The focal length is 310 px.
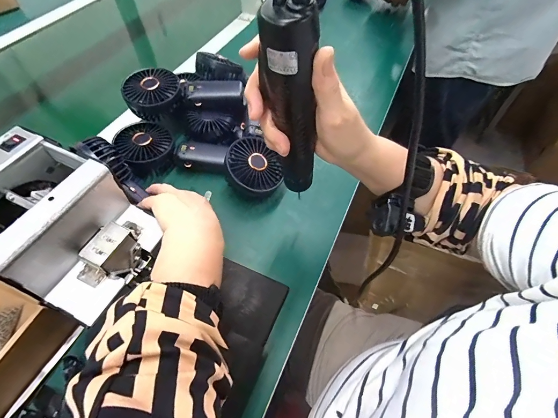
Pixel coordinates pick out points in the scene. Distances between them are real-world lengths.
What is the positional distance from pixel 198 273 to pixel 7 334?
0.264 meters

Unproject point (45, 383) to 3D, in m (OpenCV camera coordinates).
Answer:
(-0.238, 0.178, 0.312)

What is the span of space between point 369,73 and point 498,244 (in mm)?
653

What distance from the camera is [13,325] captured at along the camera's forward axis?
344 millimetres

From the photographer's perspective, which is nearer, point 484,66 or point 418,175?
point 418,175

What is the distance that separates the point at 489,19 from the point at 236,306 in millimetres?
734

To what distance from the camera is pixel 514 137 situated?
1452 millimetres

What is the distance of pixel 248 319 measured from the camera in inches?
13.72

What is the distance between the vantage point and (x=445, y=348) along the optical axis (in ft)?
0.841

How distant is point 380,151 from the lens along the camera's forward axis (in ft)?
0.933

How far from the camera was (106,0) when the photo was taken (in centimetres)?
88.8

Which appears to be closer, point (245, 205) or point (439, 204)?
point (439, 204)

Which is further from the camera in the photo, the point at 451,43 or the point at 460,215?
the point at 451,43

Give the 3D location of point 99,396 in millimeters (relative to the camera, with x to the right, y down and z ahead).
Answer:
(-89, 93, 152)

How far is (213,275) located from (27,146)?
0.239 metres

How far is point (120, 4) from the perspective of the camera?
0.907 metres

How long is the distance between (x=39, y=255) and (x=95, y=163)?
10.0 centimetres

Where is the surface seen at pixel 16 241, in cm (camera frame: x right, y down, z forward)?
(-21.5, 2.7, 25.0)

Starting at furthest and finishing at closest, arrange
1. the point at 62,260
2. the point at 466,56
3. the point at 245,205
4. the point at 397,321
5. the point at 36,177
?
the point at 466,56 > the point at 397,321 > the point at 245,205 > the point at 36,177 > the point at 62,260

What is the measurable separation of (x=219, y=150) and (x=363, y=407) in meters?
0.384

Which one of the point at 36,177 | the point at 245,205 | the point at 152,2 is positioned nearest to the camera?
the point at 36,177

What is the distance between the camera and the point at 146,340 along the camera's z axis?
18.1cm

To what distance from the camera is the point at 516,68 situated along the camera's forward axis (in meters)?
0.667
